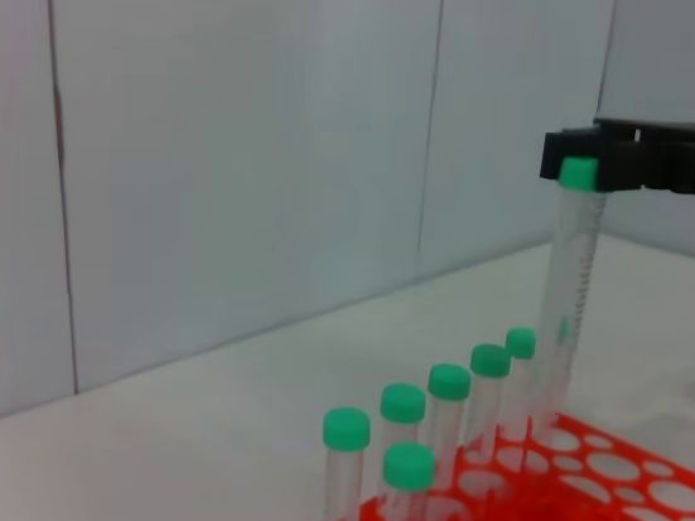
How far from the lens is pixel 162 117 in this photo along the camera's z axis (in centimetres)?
56.5

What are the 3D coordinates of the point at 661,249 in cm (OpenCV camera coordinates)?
(42.4, -1.5, 104.7)

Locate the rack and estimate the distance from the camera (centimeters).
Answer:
(618, 502), 40.4 centimeters

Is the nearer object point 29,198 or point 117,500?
point 117,500

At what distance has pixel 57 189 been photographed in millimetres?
523

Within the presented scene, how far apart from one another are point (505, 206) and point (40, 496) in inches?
25.70

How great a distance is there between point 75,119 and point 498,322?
1.436 ft

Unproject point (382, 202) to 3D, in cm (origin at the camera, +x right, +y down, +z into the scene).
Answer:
(3.6, -5.8, 77.3)

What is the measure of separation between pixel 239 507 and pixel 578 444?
0.213 m

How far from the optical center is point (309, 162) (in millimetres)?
683

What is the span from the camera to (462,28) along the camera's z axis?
791mm

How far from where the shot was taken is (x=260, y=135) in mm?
635

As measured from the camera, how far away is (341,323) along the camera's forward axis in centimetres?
73.0

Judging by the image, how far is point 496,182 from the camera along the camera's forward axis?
91.9cm

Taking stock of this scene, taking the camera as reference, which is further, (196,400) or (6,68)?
(196,400)

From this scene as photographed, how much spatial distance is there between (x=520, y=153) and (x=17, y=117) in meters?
0.615

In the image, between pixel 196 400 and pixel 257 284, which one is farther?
pixel 257 284

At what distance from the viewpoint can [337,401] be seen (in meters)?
0.588
